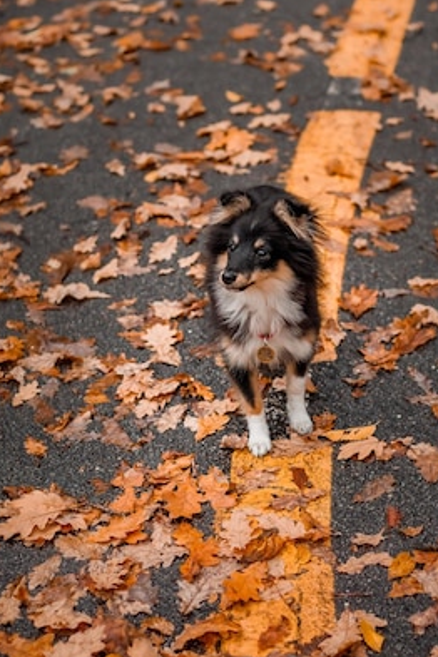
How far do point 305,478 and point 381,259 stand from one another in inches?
64.0

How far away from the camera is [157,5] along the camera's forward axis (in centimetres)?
692

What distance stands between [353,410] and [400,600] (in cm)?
105

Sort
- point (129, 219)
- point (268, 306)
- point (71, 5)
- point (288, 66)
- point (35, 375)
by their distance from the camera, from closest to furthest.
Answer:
point (268, 306) → point (35, 375) → point (129, 219) → point (288, 66) → point (71, 5)

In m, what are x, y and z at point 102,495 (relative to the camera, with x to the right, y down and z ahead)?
(-0.54, 0.77, 3.56)

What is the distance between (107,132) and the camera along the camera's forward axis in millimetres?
5732

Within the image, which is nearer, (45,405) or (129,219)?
(45,405)

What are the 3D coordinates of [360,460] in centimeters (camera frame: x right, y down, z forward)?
(66, 62, 358)

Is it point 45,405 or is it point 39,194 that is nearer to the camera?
point 45,405

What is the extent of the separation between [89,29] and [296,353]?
177 inches

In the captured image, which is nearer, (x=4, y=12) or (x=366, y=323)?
(x=366, y=323)

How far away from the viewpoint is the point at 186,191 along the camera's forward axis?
5.20 meters

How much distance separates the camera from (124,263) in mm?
4765

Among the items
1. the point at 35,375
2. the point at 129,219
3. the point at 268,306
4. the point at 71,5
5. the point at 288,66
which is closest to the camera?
the point at 268,306

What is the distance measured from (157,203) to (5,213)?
1.04 metres

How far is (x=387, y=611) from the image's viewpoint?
3008 mm

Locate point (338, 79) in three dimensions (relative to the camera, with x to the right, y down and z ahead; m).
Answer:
(0.92, -1.92, 5.85)

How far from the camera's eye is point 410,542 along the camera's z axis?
3.22m

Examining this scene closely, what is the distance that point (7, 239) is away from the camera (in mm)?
5025

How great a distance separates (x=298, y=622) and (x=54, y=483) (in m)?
1.31

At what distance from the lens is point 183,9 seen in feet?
22.5

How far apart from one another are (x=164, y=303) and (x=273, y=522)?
63.1 inches

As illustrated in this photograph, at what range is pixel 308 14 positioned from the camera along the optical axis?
654 cm
